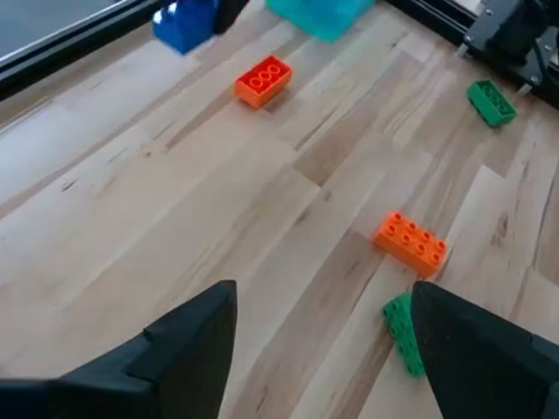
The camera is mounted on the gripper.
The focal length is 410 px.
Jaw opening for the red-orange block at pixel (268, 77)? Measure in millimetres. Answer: 35 millimetres
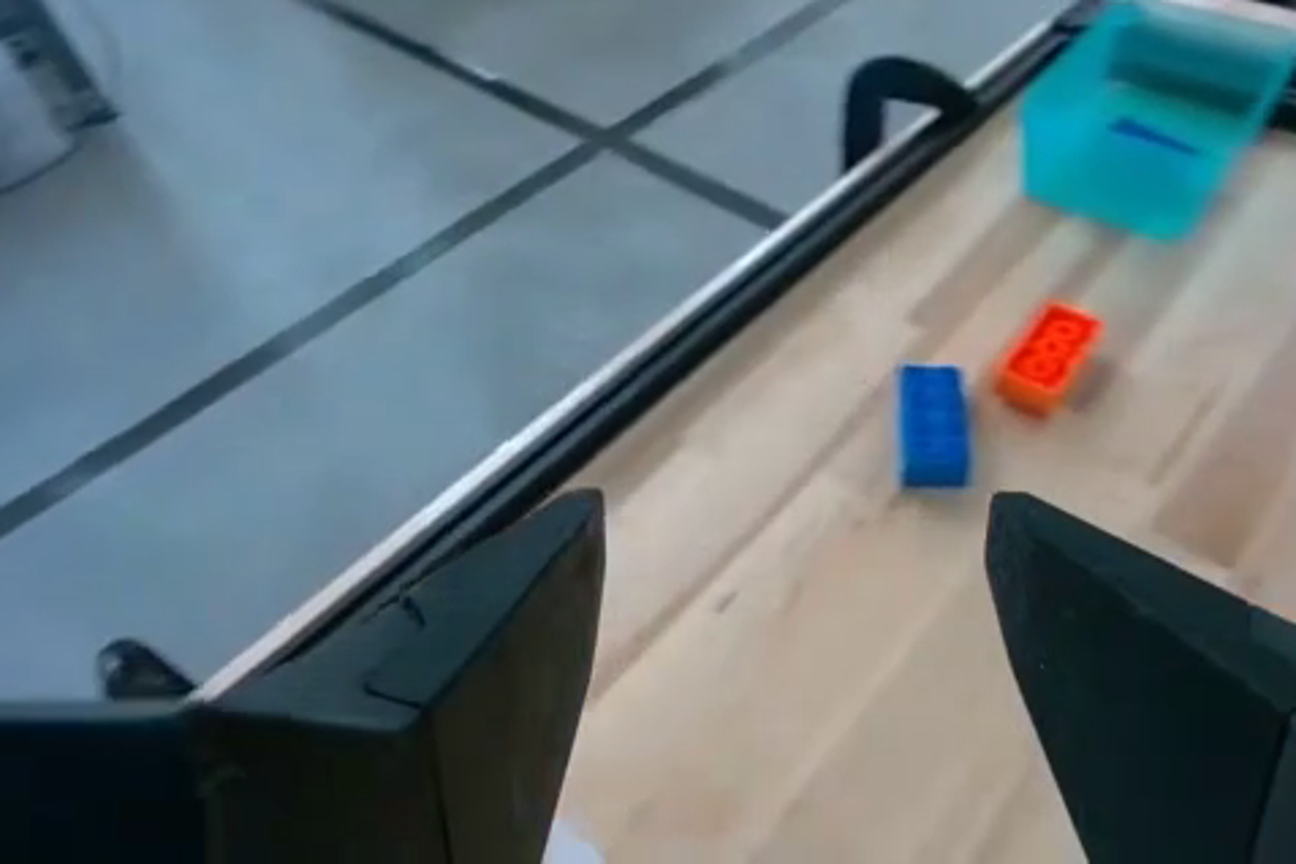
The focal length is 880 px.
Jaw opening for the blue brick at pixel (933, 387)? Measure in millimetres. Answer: 32 millimetres
